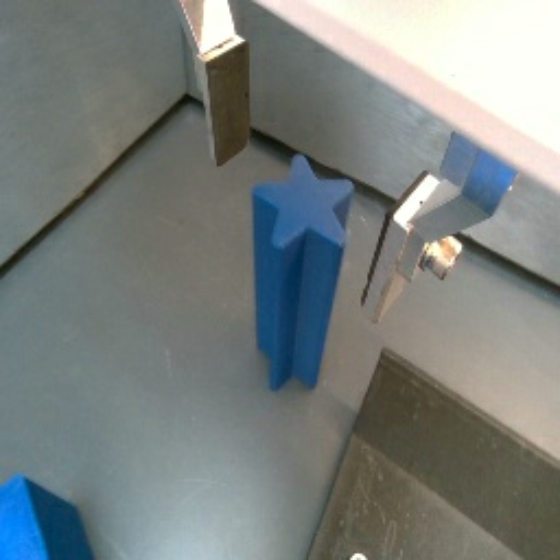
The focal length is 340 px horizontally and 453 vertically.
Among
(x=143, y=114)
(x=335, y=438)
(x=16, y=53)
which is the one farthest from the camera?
(x=143, y=114)

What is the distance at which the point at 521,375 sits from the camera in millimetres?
217

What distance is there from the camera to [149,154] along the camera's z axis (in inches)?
12.27

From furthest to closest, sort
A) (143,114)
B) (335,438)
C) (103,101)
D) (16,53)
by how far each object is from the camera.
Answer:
1. (143,114)
2. (103,101)
3. (16,53)
4. (335,438)

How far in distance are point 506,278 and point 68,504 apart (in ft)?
0.98

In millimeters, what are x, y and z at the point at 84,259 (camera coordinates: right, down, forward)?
(-142, -13, 255)

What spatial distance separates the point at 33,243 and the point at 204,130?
163 mm

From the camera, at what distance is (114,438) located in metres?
0.20

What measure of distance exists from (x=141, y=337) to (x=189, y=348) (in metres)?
0.03

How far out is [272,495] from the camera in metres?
0.18

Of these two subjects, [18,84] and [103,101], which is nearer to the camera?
[18,84]

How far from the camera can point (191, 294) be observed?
24.2 cm

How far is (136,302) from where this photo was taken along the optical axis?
237 millimetres

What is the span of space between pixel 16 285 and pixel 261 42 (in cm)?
24.7

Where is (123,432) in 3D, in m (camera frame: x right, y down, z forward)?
(-0.086, 0.065, 0.196)

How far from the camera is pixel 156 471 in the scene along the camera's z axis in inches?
7.36

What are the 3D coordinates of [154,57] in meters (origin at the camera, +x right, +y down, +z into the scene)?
(-0.112, -0.159, 0.320)

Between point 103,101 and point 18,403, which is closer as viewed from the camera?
point 18,403

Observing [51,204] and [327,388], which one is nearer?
[327,388]

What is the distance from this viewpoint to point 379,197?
28.5 centimetres

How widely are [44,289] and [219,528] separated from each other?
0.576 feet

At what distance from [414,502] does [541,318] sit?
5.74 inches

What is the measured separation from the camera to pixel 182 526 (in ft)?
0.57
